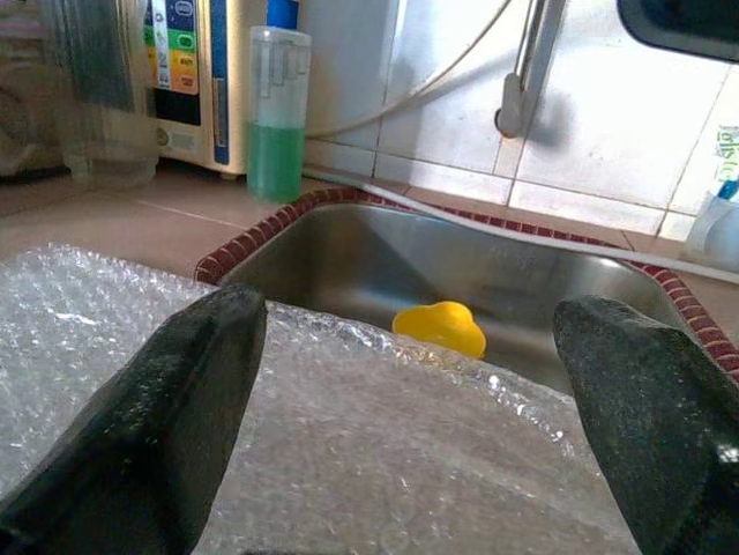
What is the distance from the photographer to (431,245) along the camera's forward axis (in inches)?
22.91

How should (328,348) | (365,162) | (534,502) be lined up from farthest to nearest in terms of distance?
(365,162) → (328,348) → (534,502)

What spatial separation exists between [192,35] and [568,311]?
492mm

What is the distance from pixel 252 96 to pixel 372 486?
0.408m

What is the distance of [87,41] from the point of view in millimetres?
439

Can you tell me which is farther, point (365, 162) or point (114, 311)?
point (365, 162)

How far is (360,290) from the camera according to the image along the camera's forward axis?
0.613m

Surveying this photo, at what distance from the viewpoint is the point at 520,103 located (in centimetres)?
51.4

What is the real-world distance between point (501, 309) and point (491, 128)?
23.0cm

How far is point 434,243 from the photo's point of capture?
57.9 cm

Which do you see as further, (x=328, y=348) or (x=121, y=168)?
(x=121, y=168)

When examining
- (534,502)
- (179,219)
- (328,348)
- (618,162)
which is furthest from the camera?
(618,162)

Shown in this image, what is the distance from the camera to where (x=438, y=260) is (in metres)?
0.587

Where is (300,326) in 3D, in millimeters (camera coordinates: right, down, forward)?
(-38, 32, 264)

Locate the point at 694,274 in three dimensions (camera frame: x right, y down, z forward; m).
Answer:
(0.347, 0.004, 0.492)

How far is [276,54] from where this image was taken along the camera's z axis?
444mm

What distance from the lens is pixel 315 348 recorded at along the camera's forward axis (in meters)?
0.247

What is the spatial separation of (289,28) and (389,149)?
0.742 feet

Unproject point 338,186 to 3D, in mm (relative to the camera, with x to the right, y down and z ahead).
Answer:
(-38, -108, 603)

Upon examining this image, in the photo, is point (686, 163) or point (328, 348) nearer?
point (328, 348)

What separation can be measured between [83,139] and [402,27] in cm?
38.6

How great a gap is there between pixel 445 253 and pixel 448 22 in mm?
278

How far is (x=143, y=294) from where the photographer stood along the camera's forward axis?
27.7cm
